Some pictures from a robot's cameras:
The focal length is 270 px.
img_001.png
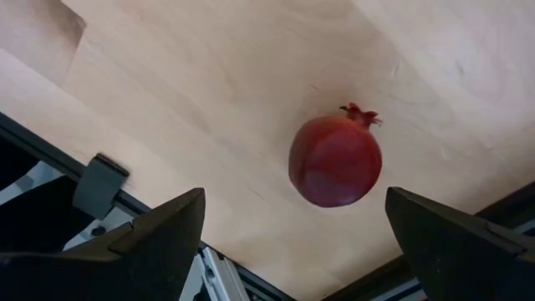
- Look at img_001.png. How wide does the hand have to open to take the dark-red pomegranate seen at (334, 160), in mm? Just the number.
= 43
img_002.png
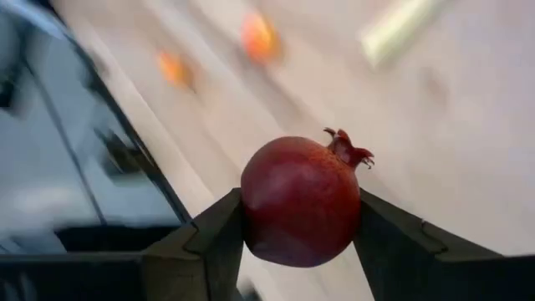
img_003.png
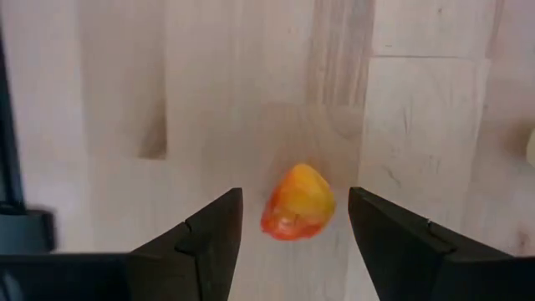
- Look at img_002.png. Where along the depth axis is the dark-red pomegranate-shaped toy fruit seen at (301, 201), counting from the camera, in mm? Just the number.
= 83
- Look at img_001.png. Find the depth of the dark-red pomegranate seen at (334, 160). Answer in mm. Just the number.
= 123
